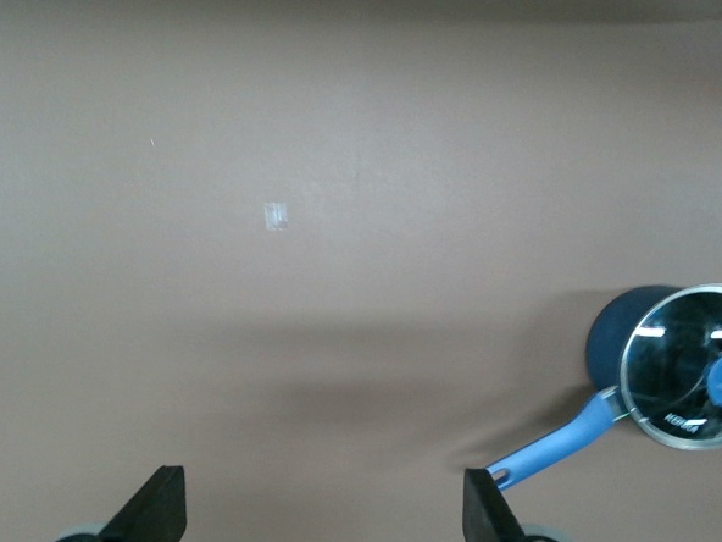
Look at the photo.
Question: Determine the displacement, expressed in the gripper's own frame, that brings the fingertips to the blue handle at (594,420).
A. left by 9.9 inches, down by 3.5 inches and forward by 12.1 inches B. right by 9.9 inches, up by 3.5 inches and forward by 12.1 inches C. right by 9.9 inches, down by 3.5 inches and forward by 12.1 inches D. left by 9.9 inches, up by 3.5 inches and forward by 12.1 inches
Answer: C

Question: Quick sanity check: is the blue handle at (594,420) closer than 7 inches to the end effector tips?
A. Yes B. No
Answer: B

